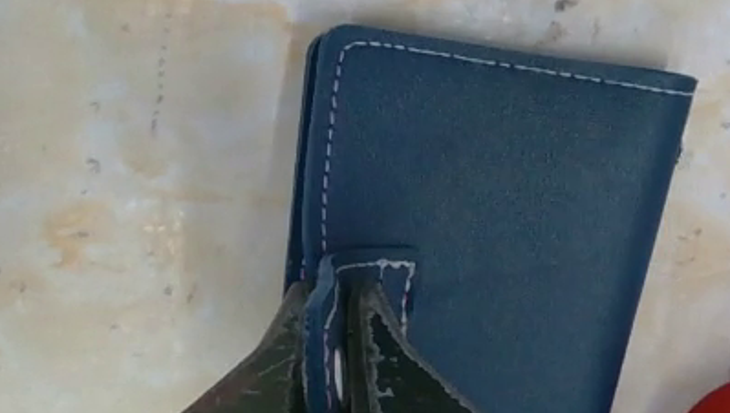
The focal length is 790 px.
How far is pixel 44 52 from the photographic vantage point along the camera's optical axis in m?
0.150

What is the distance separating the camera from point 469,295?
0.169 m

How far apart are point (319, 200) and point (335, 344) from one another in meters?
0.050

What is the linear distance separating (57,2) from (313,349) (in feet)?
0.287

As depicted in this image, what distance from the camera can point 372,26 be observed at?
0.513ft

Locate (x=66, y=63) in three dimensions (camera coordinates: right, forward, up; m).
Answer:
(-0.058, 0.152, 0.028)

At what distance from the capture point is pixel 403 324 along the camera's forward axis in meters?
0.167

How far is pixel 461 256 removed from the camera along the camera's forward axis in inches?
6.50

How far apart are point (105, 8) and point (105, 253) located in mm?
50

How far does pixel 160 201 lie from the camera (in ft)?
0.532

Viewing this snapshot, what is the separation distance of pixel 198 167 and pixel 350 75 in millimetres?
36

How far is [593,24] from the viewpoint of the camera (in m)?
0.162

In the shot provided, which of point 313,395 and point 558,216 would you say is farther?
point 558,216

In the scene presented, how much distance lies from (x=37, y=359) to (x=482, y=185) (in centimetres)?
10.2

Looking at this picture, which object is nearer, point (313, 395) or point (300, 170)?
point (313, 395)

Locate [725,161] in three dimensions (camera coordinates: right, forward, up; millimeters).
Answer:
(80, 175, 10)

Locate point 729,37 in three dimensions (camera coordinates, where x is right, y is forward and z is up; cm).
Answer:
(7.7, 16.6, 3.6)

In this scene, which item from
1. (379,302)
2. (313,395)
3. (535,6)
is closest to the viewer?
(313,395)

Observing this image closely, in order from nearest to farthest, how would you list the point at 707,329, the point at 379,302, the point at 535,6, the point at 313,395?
the point at 313,395 < the point at 379,302 < the point at 535,6 < the point at 707,329

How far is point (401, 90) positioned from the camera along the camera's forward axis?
0.155m

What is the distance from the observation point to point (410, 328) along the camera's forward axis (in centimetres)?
16.9

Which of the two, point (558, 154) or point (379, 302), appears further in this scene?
point (558, 154)
